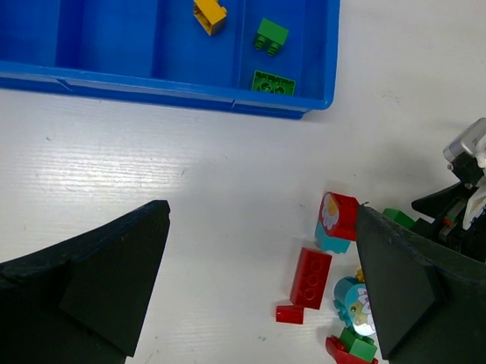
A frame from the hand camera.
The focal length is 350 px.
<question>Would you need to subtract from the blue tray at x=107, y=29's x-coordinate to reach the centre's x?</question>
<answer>no</answer>
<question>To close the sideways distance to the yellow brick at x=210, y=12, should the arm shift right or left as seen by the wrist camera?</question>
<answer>left</answer>
